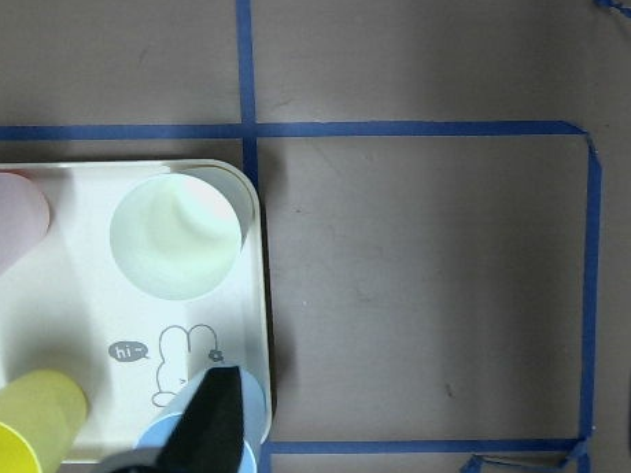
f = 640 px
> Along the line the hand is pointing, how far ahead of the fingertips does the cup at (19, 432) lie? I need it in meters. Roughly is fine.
The cup at (19, 432): 0.20 m.
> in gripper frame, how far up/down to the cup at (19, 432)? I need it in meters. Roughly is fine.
Shift 0.14 m down.
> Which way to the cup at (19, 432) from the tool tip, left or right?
The cup at (19, 432)? left.
